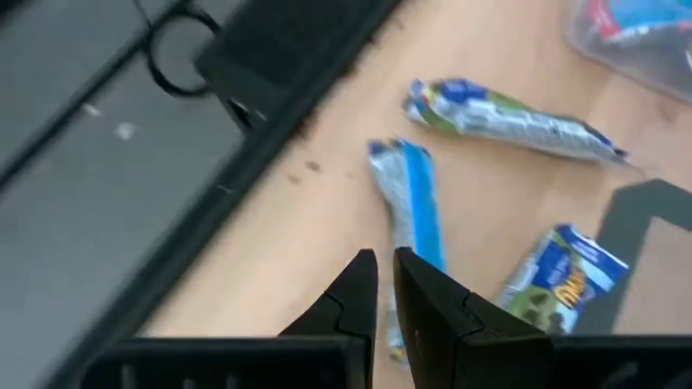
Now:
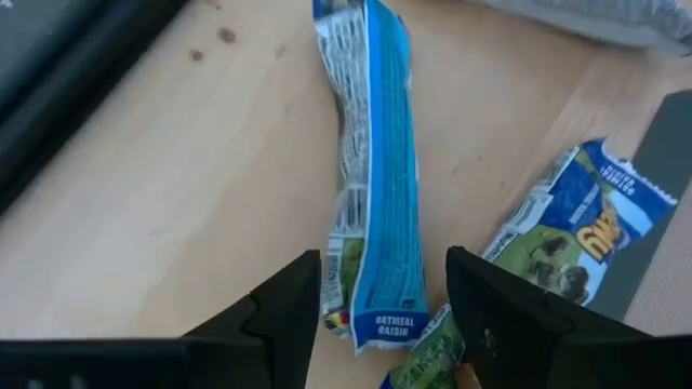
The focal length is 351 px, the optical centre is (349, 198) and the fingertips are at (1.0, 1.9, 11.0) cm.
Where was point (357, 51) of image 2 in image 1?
[399, 178]
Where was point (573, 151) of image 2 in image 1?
[551, 233]
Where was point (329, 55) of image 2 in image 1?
[381, 179]
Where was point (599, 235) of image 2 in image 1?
[569, 290]
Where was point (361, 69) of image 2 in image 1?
[403, 189]
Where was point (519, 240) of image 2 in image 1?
[518, 296]
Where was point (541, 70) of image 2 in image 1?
[523, 178]
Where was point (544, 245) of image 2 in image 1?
[533, 299]
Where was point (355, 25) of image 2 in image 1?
[396, 161]
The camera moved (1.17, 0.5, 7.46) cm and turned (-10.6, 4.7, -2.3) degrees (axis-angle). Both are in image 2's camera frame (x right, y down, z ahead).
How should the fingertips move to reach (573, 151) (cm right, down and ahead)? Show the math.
Match in image 1: (551, 233)
Lens distortion: small
Without the rotation = (551, 233) rotated by (10.6, -4.7, 2.3) degrees = (514, 175)
Parallax in x = 514 − 573 = -59 px
Pixels from centre = 514 − 349 = 165 px
Depth = (focal length × move right − pixels from centre × move ahead) / parallax = (351 × 1.17 − 165 × 7.46) / (-59) = (410.67 − 1230.9) / (-59) = -820.23 / (-59) = 13.9 cm
Right of the camera = (x − centre x) × depth / focal length = (573 − 349) × 13.9 / 351 = 8.9 cm
Down from the camera = (y − centre y) × depth / focal length = (151 − 198) × 13.9 / 351 = -1.9 cm
Offset = (right, down, depth) − fingertips = (8.9, -1.9, 13.9) − (1.0, 1.9, 11.0) = (7.9, -3.8, 2.9) cm
Between the fingers? no
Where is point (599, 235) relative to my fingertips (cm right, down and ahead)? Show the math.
Match in image 1: (569, 290)
Lens distortion: small
Without the rotation = (569, 290) rotated by (10.6, -4.7, 2.3) degrees = (522, 228)
Parallax in x = 522 − 599 = -77 px
Pixels from centre = 522 − 349 = 173 px
Depth = (focal length × move right − pixels from centre × move ahead) / parallax = (351 × 1.17 − 173 × 7.46) / (-77) = (410.67 − 1290.58) / (-77) = -879.91 / (-77) = 11.4 cm
Right of the camera = (x − centre x) × depth / focal length = (599 − 349) × 11.4 / 351 = 8.1 cm
Down from the camera = (y − centre y) × depth / focal length = (235 − 198) × 11.4 / 351 = 1.2 cm
Offset = (right, down, depth) − fingertips = (8.1, 1.2, 11.4) − (1.0, 1.9, 11.0) = (7.1, -0.7, 0.4) cm
Between the fingers? no
